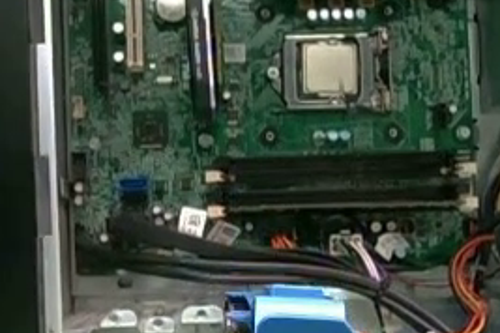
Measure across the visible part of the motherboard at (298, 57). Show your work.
True size ≈ 24.4 cm
Opposite edges: (67, 66), (469, 51)
Apparent size = √((469 - 67)² + (66 - 51)²) = 402 px
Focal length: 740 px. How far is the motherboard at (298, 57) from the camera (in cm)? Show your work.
Depth = focal length × true size / apparent size = 740 × 24.4 / 402 = 44.9 cm
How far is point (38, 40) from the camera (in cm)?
29.0
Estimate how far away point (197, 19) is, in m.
0.377
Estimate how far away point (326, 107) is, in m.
0.443
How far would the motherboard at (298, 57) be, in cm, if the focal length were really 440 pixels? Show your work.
Depth = focal length × true size / apparent size = 440 × 24.4 / 402 = 26.7 cm
